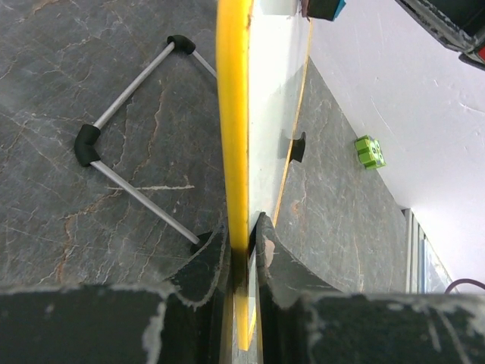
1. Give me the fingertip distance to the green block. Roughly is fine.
~42 cm.
